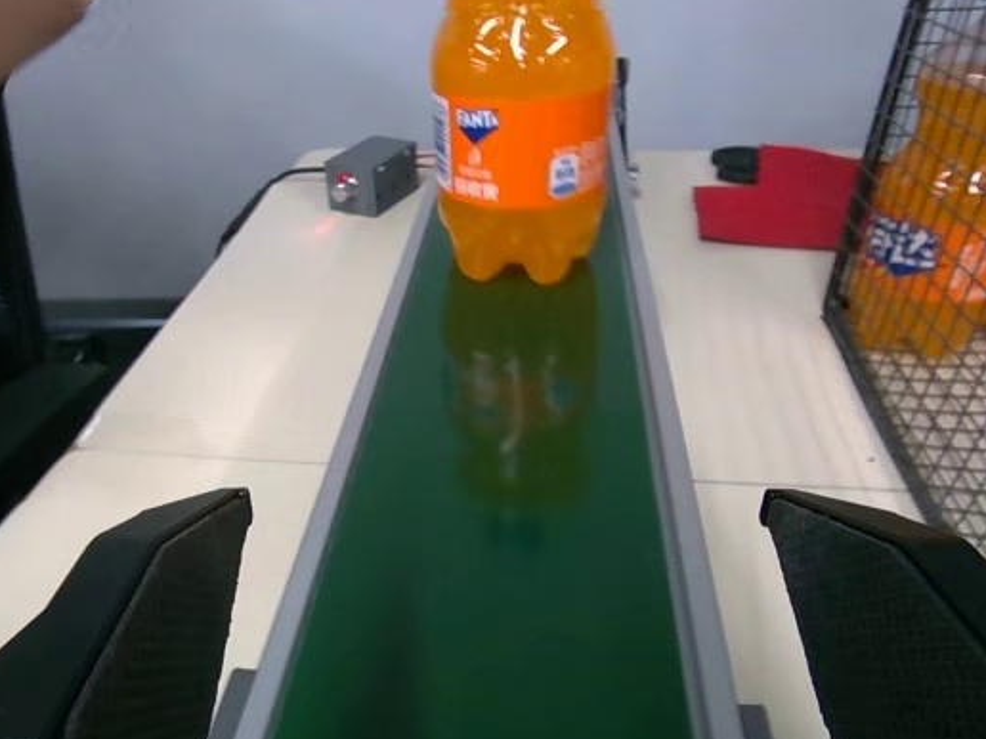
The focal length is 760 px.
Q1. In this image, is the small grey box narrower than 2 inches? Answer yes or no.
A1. No.

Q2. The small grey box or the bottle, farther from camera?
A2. The small grey box is deeper.

